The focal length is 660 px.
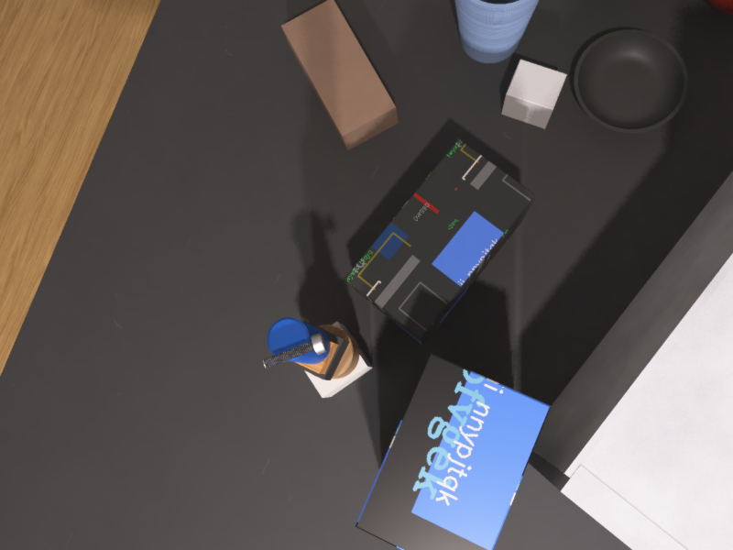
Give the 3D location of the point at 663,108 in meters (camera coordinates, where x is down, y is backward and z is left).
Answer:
(-0.125, -0.494, -0.224)

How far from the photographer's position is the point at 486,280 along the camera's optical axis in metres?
0.497

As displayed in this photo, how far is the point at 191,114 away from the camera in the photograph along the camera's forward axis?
1.791 ft

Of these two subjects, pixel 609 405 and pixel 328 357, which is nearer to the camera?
pixel 609 405

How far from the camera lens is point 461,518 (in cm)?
32.0

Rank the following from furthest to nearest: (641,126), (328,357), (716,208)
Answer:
(641,126), (716,208), (328,357)

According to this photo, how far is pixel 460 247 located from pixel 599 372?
117 millimetres

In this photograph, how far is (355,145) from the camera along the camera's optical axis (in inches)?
20.64

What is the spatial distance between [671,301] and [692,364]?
0.061 m

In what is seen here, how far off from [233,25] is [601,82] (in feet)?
1.002

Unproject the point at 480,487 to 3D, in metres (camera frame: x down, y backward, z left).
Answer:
(0.104, -0.321, -0.056)

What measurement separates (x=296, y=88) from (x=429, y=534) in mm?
367

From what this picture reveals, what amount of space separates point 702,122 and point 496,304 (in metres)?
0.210

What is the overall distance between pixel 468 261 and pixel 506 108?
0.484 ft

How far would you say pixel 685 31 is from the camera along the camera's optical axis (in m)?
0.512

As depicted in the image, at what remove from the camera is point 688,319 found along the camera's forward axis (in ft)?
1.058

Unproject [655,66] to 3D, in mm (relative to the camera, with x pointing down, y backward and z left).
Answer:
(-160, -504, -222)

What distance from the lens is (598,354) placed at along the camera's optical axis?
1.488 ft

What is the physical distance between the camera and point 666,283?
41.7cm

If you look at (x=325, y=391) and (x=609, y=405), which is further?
(x=325, y=391)

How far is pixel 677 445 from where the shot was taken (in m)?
0.314

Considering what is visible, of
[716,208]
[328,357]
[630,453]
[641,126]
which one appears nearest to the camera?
[630,453]
